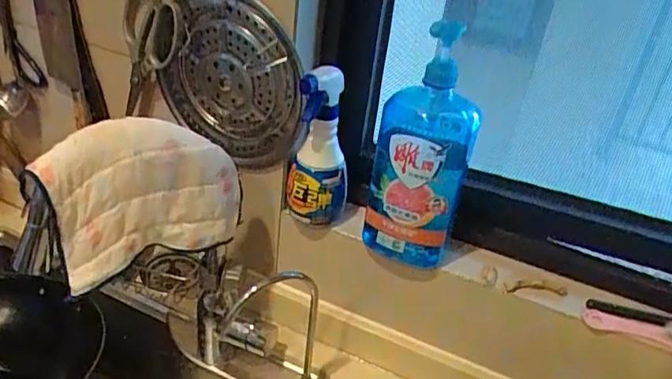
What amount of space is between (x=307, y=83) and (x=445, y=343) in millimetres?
393

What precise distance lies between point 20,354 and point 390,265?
63.5 centimetres

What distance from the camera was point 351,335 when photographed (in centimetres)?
79.4

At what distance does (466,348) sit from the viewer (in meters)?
0.739

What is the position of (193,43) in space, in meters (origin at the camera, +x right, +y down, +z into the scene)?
(-0.173, -0.178, 0.675)

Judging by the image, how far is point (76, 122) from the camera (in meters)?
0.819

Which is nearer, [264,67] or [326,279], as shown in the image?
[264,67]

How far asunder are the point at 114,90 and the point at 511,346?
24.62 inches

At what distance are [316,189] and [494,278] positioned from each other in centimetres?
24.7

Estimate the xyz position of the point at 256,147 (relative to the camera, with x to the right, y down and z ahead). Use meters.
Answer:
(-0.102, -0.054, 0.713)

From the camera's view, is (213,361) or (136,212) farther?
(213,361)

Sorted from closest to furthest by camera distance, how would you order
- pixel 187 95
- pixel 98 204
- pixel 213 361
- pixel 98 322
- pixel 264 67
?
pixel 98 204 < pixel 264 67 < pixel 187 95 < pixel 213 361 < pixel 98 322

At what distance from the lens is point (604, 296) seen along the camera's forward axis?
2.179ft

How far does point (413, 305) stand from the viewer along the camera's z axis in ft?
2.423

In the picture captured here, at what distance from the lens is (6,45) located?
0.837m

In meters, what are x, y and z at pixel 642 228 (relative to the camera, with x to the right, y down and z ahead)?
(0.398, 0.051, 0.721)

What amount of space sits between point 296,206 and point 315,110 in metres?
0.136

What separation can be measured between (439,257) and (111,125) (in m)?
0.402

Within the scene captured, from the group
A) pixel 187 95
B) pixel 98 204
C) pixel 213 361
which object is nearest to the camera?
pixel 98 204

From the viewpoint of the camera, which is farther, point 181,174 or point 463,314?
point 463,314

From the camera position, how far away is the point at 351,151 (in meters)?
0.801

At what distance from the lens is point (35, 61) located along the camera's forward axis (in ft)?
2.689

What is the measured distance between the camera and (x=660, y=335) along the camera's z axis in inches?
24.53
